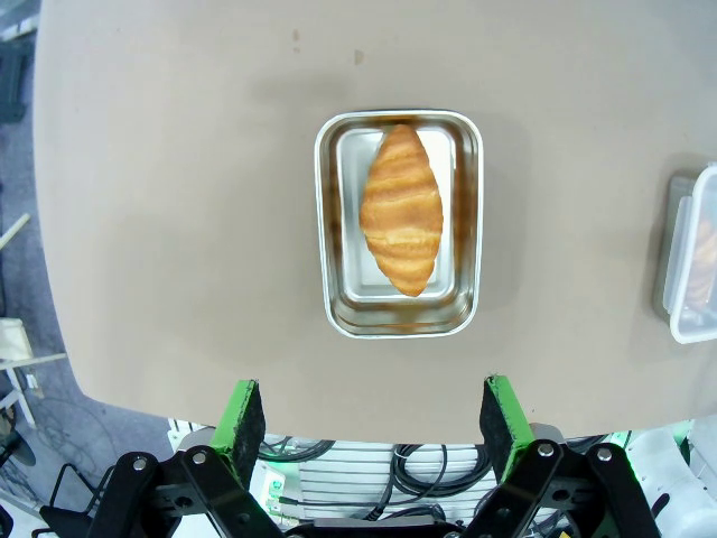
Q: Pick the nearer of the spot at pixel column 56, row 207 and the spot at pixel column 112, row 408.
A: That would be the spot at pixel column 56, row 207.
Q: Work out how far the uncovered steel container at pixel column 331, row 224 is from the camera's viewpoint. (in centimeters)
A: It's roughly 33.9 centimetres from the lens.
Q: is the golden croissant at pixel column 402, row 209 closer than 13 centimetres to the camera
Write 1 for yes and 0 for no.
A: 0
Q: what is distance of the spot at pixel column 533, row 368 to the camera
(in centimeters)
A: Close to 41.1 centimetres.
